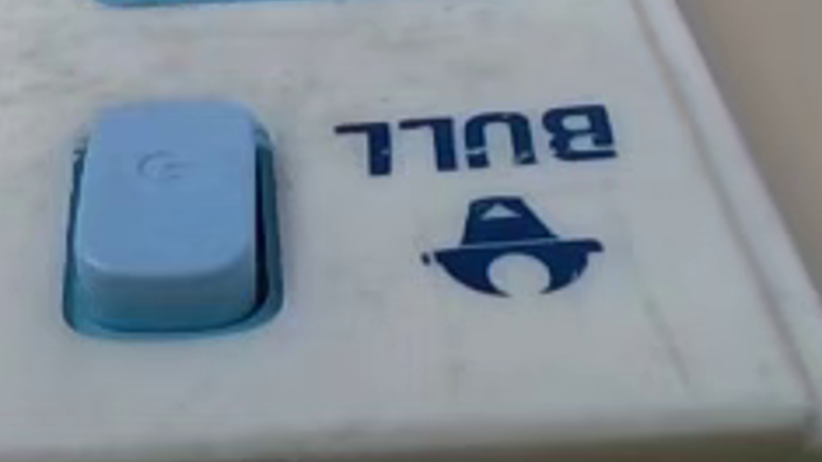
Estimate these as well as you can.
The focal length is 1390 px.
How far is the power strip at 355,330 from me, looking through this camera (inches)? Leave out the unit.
3.1
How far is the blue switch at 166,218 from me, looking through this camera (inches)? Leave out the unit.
3.1
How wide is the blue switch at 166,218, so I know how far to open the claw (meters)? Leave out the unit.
0.011
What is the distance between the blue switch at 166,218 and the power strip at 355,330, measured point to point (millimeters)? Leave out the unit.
12
